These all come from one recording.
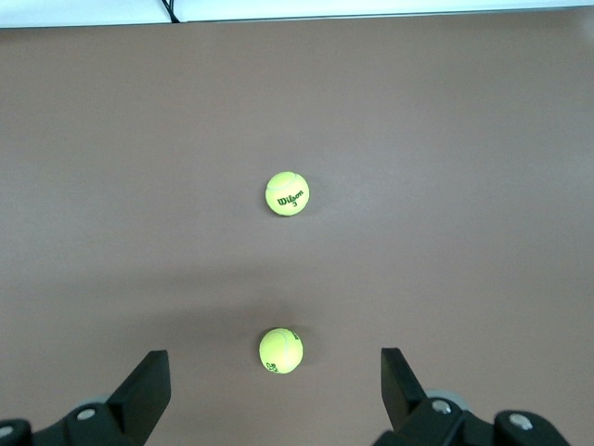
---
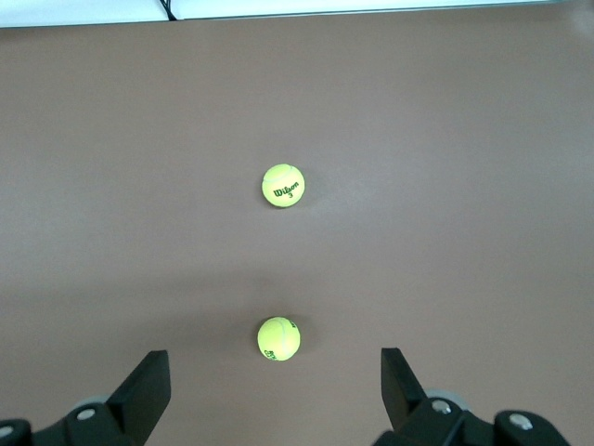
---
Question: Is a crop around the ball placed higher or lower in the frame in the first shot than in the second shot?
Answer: higher

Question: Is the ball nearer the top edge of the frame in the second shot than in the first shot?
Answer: no

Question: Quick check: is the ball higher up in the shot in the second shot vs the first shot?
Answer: no

